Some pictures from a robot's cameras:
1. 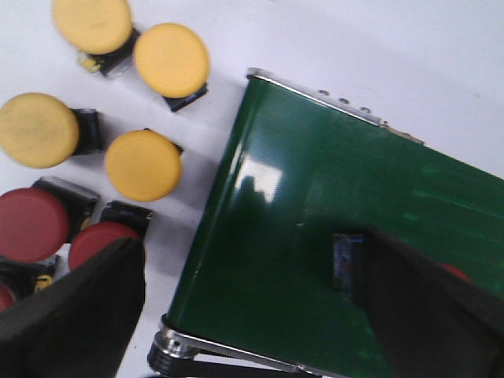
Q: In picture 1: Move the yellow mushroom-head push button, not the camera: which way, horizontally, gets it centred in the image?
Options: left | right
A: right
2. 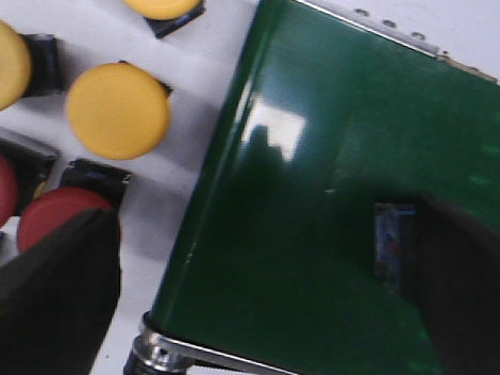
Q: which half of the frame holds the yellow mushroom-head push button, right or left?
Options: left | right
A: left
